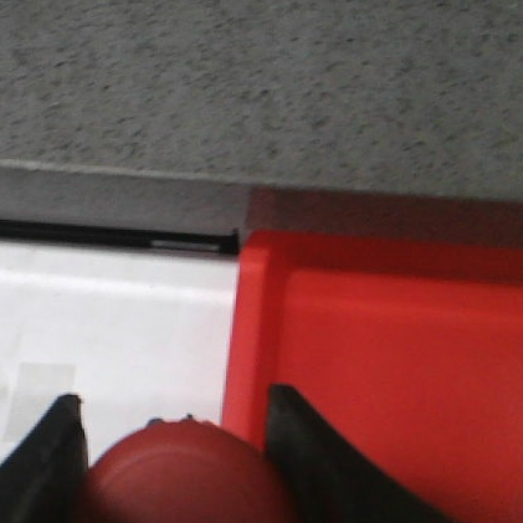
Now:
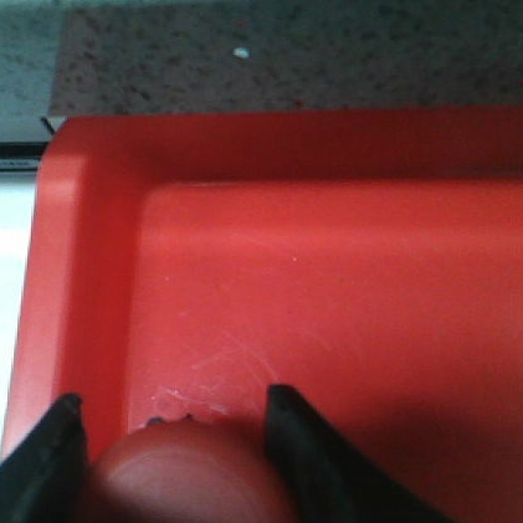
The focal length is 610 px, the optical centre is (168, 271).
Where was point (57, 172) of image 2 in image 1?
[252, 258]
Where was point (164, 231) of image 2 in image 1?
[302, 298]
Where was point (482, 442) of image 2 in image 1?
[495, 437]
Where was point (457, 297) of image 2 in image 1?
[482, 353]
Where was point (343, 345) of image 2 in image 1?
[414, 376]
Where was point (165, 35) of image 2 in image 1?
[353, 204]
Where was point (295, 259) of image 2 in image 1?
[384, 322]
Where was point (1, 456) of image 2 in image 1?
[224, 416]
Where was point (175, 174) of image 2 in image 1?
[312, 264]
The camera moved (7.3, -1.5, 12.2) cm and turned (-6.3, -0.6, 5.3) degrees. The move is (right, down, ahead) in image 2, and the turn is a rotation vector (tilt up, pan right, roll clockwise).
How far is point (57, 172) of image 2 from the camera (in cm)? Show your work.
Match in image 1: (252, 258)
Lens distortion: small
With the camera's turn undone = (252, 258) rotated by (6.3, 0.6, -5.3) degrees = (255, 182)
Shift in x = 255 - 57 = 198 px
Pixels from centre = 255 - 168 = 87 px
Depth = (focal length × move right - pixels from centre × move ahead) / shift = (610 × 7.3 - 87 × 12.2) / 198 = (4453 - 1061.4) / 198 = 3391.6 / 198 = 17.1 cm
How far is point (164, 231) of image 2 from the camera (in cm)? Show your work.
Match in image 1: (302, 298)
Lens distortion: small
With the camera's turn undone = (302, 298) rotated by (6.3, 0.6, -5.3) degrees = (308, 218)
Shift in x = 308 - 164 = 144 px
Pixels from centre = 308 - 168 = 140 px
Depth = (focal length × move right - pixels from centre × move ahead) / shift = (610 × 7.3 - 140 × 12.2) / 144 = (4453 - 1708) / 144 = 2745 / 144 = 19.1 cm
